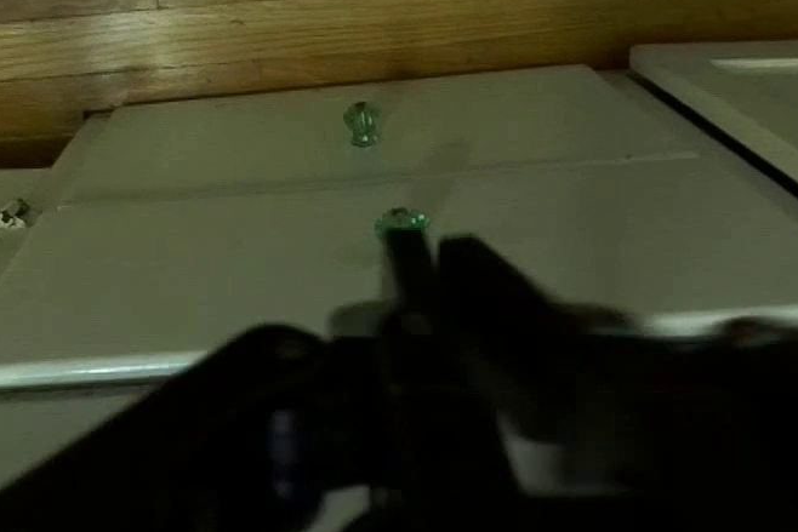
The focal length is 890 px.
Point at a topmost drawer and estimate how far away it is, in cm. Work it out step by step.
Location: (542, 114)
Edges: (87, 156), (632, 109)
Size in pixels = √((632 − 87)² + (156 − 109)²) = 547 px
Real size ≈ 43.7 cm
Distance from the camera = focal length × real size / size in pixels = 890 × 43.7 / 547 = 71.1 cm
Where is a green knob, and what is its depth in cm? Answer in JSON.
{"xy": [359, 118], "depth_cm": 68.5}
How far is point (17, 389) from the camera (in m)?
0.432
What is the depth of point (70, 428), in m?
0.392
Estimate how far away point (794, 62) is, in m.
0.766
